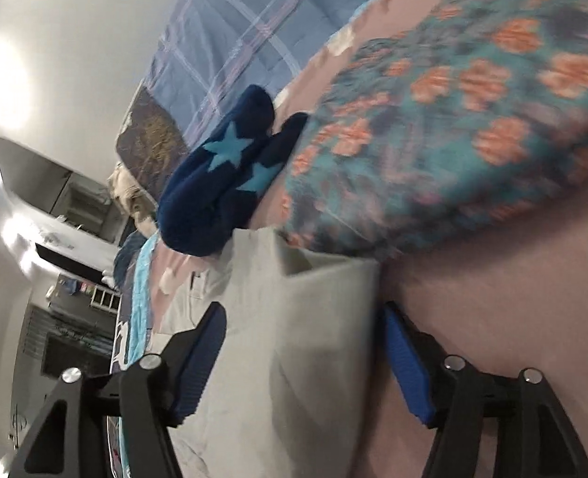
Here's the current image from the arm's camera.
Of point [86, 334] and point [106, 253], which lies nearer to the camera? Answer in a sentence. I'd say point [106, 253].
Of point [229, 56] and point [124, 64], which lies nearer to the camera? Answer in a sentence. I'd say point [229, 56].
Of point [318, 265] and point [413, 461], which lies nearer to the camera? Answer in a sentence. I'd say point [413, 461].
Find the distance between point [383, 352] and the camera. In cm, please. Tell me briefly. 10.6 centimetres from the camera.
